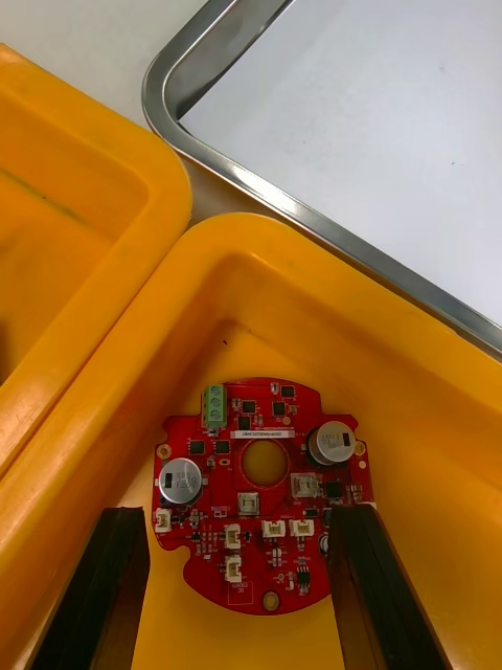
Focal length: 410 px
> Need the farther of the circuit board and the metal tray from the camera.
the metal tray
> Could you tell me whether the circuit board would fit into a gap 5 centimetres wide? (yes/no)
no
> Estimate the real-world distance between the metal tray near (213, 40) and the circuit board near (240, 542).
approx. 23.4 centimetres
